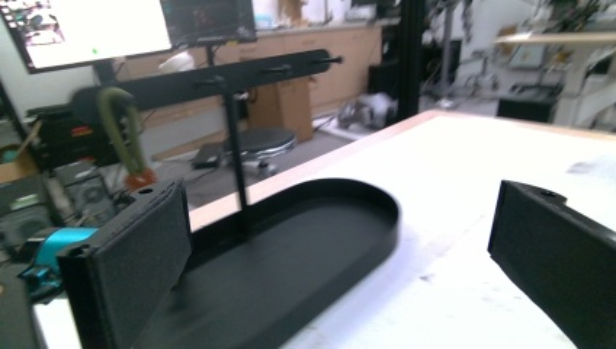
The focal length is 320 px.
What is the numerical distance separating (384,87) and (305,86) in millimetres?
989

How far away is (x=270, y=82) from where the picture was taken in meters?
0.309

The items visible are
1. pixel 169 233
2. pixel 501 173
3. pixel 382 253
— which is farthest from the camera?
pixel 501 173

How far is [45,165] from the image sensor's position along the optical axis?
2086 millimetres

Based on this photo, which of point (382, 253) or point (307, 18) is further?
point (307, 18)

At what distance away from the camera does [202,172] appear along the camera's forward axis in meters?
2.244

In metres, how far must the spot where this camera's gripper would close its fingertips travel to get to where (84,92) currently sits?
0.198

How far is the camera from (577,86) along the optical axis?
1.663 metres

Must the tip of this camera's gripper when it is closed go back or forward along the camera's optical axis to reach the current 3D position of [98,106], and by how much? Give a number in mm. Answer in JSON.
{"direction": "forward", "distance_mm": 103}

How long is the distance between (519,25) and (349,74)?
2214 mm

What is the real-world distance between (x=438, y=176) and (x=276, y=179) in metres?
0.260

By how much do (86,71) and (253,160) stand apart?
2041mm

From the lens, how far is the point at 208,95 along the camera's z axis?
0.892ft

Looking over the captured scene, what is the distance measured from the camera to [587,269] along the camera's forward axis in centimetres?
6.4

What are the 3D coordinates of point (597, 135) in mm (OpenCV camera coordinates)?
(519, -69, 561)

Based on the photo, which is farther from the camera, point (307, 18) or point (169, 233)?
point (307, 18)

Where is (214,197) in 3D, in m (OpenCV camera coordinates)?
(-0.563, 0.134, 1.892)

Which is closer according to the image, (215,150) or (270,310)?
(270,310)

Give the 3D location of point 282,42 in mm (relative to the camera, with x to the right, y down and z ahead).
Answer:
(-207, -1061, 2537)

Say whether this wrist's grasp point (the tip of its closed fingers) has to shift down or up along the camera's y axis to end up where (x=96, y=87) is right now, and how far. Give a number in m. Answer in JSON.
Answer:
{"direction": "up", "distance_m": 0.067}

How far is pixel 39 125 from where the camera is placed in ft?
6.647

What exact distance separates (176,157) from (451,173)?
2425 millimetres

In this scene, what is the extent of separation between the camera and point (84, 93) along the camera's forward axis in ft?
0.693

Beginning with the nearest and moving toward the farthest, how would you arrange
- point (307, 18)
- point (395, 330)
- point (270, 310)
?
point (395, 330), point (270, 310), point (307, 18)

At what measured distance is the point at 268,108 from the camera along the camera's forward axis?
2.369 metres

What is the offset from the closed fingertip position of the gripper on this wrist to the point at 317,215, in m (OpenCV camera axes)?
(0.002, 0.044, 0.283)

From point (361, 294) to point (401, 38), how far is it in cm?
145.6
